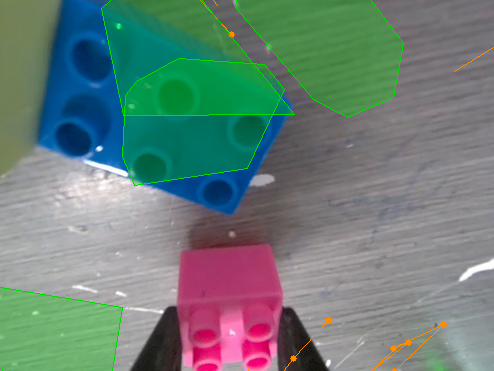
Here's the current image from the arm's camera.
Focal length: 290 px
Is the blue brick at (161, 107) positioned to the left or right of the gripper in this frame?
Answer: left
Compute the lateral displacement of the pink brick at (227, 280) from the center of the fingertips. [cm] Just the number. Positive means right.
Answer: -0.4
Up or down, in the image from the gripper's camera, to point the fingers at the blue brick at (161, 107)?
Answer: up
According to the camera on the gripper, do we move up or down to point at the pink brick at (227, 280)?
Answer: up
